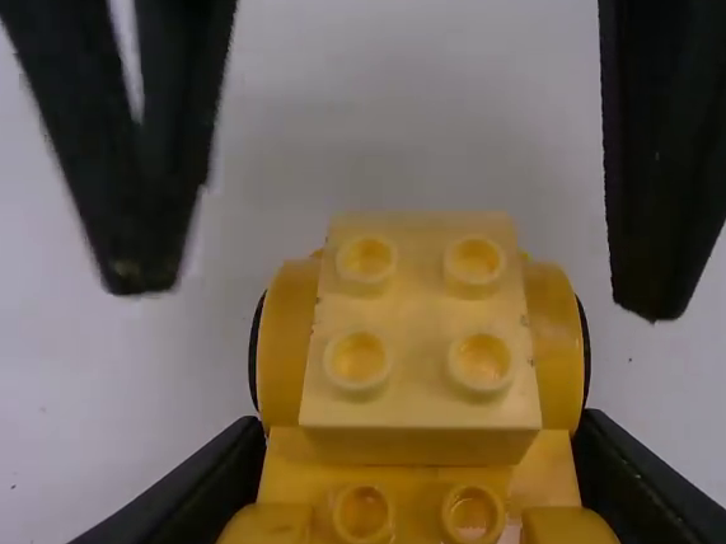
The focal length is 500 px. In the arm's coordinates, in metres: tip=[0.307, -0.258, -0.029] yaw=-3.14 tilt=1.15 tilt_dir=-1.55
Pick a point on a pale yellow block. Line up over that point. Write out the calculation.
Pale yellow block: pixel (418, 352)
Where the gripper would land: (419, 441)
Offset right in the image ≈ 0.001 m
Offset up in the image ≈ 0.000 m
Image right, in the arm's axes = (cos(yaw), sin(yaw)) = (cos(-3.14), sin(-3.14)) = (-1.000, -0.002)
Image up, in the arm's axes = (-sin(yaw), cos(yaw)) = (0.002, -1.000)
Move = offset right × image right + offset up × image up = 0.001 × (-1.000, -0.002) + 0.000 × (0.002, -1.000) = (-0.001, 0.000) m
Target = tip + move = (0.307, -0.258) + (-0.001, 0.000) = (0.306, -0.258) m
Distance to move = √((-0.001)² + 0.000²) = 0.001 m
Lined up before the move (within 0.02 m)? 0.001 < 0.02, so yes
